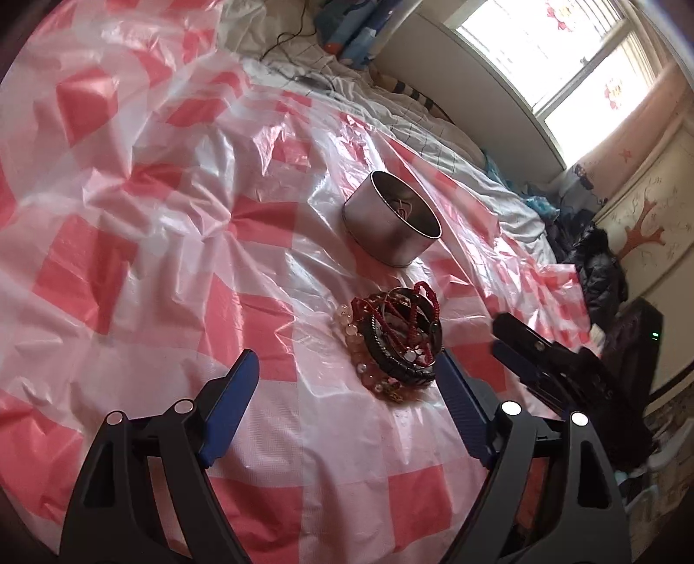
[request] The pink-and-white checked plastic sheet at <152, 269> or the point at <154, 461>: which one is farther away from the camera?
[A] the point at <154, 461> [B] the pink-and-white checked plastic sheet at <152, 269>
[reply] [B] the pink-and-white checked plastic sheet at <152, 269>
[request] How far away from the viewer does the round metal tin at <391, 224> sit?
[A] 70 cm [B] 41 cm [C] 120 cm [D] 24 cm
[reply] [D] 24 cm
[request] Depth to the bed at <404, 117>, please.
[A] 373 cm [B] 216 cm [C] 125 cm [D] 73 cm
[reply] [D] 73 cm
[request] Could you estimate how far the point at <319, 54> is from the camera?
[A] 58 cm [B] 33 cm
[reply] [A] 58 cm
